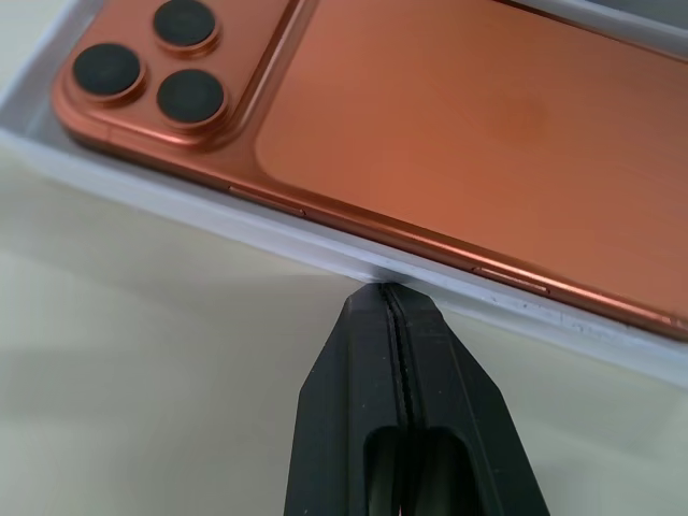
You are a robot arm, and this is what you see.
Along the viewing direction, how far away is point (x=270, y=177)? Roughly 8.5 centimetres.
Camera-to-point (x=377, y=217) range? Roughly 8.3 centimetres.
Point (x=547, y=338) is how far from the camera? Roughly 9.5 centimetres.
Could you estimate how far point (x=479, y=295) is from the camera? Roughly 8.5 centimetres.
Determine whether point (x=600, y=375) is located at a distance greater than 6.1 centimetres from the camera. Yes.
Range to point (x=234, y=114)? Roughly 8.8 centimetres.
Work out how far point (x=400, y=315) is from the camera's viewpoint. Roughly 7.3 centimetres.
